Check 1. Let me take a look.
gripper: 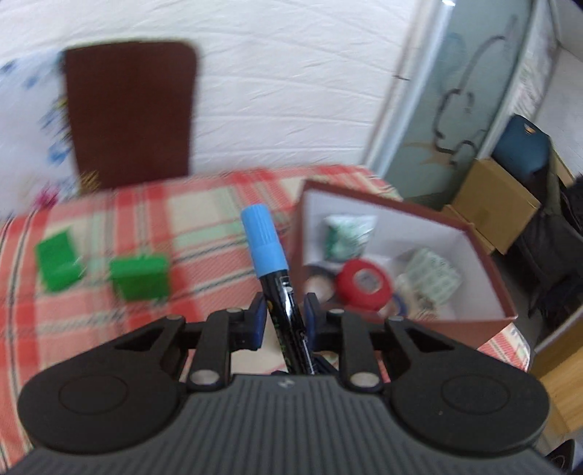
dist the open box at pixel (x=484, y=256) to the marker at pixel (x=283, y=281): 0.33 meters
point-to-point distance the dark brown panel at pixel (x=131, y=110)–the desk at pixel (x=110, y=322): 0.28 meters
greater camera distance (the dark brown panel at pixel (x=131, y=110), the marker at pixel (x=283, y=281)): the dark brown panel
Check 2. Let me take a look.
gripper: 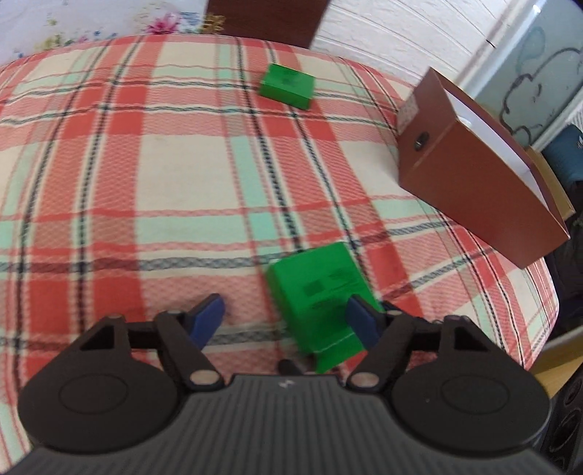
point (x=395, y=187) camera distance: 0.27 meters
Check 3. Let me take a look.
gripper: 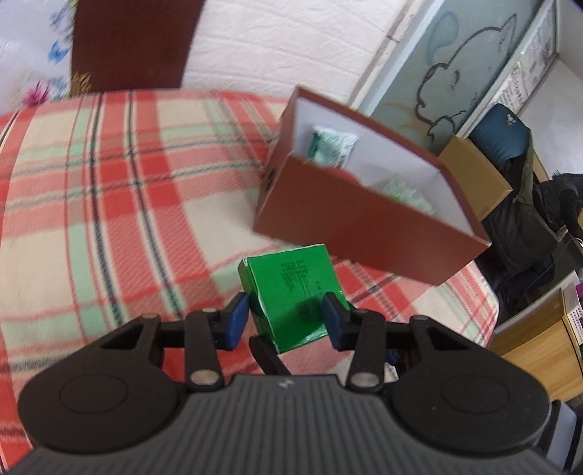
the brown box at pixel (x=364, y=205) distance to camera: 0.22 meters
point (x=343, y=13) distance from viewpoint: 0.43 meters
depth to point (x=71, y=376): 0.05 meters
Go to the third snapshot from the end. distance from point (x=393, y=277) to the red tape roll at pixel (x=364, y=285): 0.10 meters
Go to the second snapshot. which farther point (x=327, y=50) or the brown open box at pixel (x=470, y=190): point (x=327, y=50)
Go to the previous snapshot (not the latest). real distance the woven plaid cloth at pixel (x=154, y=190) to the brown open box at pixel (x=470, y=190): 0.30 meters
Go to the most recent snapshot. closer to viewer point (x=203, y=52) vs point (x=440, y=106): point (x=203, y=52)
